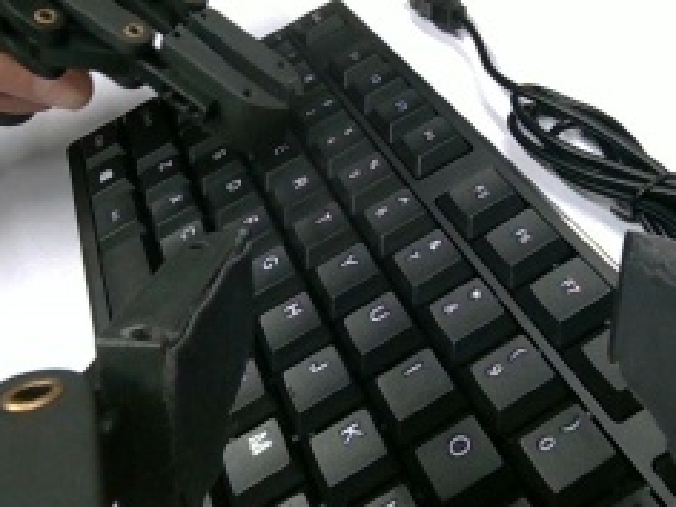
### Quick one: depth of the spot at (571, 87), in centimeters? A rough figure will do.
It's 21 centimeters away.

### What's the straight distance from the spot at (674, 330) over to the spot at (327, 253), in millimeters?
I'd say 104 millimeters.

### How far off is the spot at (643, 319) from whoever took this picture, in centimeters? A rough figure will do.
The depth is 9 centimeters.

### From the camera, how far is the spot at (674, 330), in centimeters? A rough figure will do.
The depth is 8 centimeters.

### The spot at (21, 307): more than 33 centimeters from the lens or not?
No.

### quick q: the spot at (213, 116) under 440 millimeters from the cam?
Yes.

